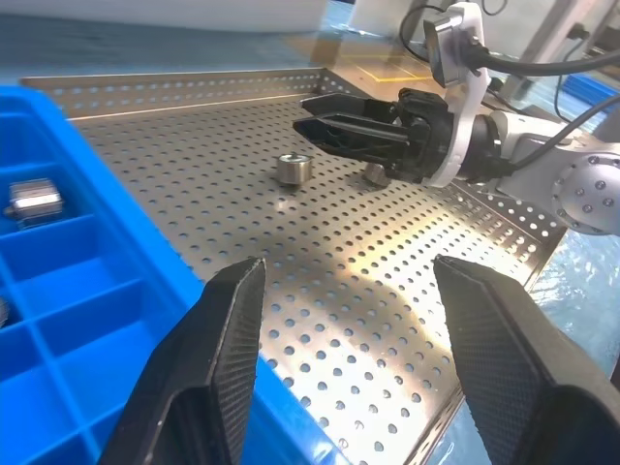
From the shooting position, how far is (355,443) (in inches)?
8.14

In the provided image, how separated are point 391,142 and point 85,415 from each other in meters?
0.24

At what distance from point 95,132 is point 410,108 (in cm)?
28.7

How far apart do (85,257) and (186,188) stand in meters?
0.12

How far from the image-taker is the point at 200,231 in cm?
29.6

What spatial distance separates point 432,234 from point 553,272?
130 mm

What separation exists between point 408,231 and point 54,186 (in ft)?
0.98

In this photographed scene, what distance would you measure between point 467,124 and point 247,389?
0.769 feet

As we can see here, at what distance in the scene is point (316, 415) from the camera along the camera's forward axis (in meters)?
0.21

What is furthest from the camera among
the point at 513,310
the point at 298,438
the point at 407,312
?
the point at 407,312

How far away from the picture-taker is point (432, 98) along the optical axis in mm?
268

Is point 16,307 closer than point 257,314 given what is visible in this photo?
No

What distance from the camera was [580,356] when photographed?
64 mm

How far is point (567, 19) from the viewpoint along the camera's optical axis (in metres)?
0.79

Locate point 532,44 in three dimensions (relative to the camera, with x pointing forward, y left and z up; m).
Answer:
(0.838, -0.497, 0.426)

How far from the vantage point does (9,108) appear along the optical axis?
25.5 cm

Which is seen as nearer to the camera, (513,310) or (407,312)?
(513,310)

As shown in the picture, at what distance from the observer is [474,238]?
0.40 meters

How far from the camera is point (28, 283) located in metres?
0.21

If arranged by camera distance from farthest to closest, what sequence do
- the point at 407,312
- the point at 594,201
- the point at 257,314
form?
the point at 407,312 → the point at 594,201 → the point at 257,314

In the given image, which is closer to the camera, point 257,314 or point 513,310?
point 513,310

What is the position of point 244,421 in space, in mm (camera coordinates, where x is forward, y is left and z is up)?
(77, 13, -39)

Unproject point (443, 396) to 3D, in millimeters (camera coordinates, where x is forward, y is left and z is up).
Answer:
(244, -86, -106)
